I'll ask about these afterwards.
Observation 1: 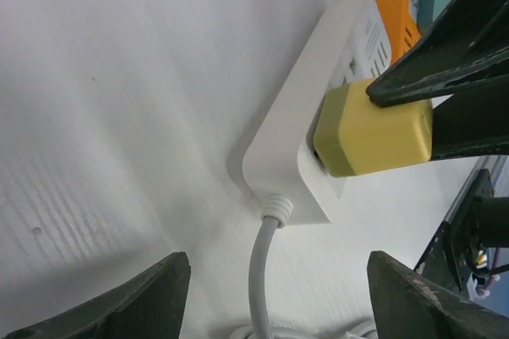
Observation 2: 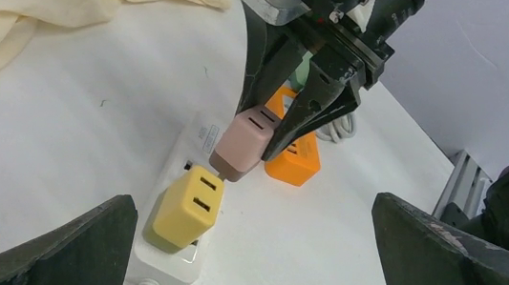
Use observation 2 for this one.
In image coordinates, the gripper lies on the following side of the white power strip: right.
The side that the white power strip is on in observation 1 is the right.
